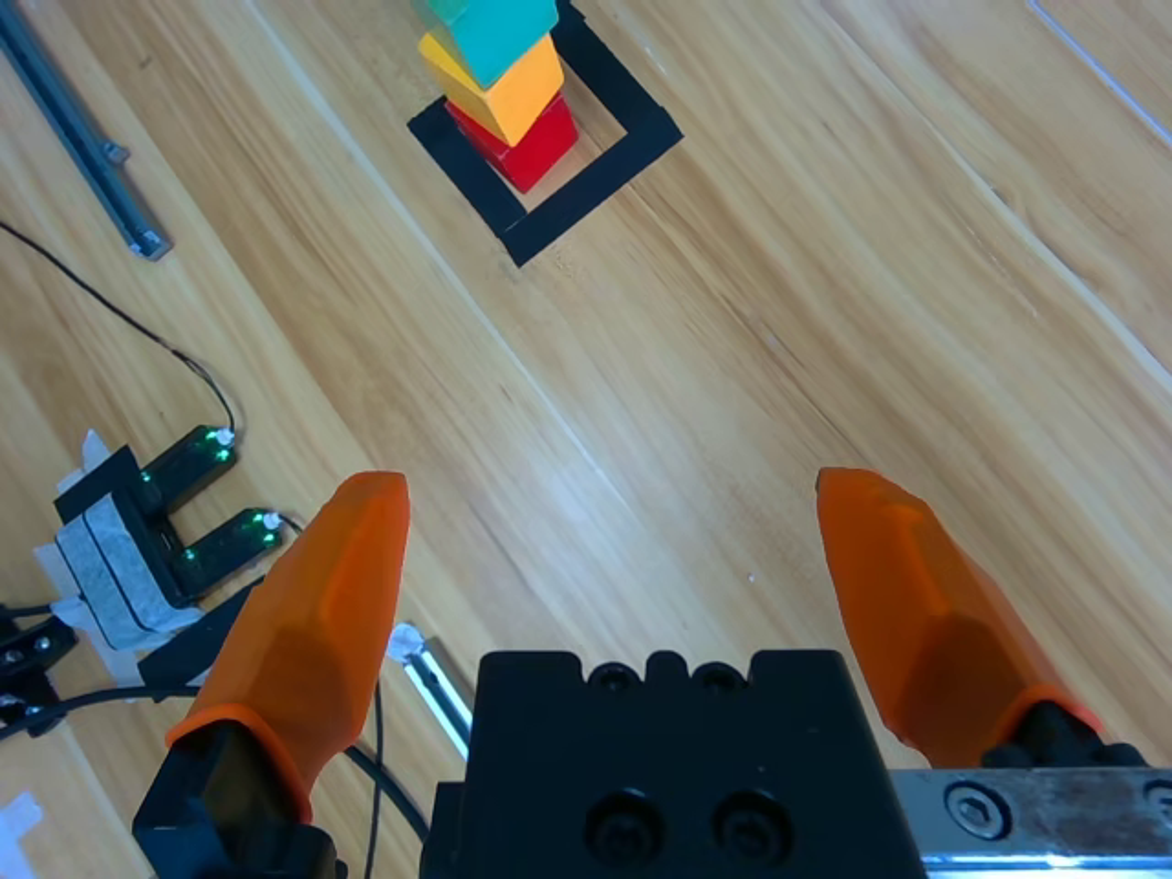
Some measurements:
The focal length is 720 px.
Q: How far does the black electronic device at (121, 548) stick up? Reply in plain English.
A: It stands 0.020 meters high.
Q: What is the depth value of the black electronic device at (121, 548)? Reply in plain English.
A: Maybe 0.364 meters.
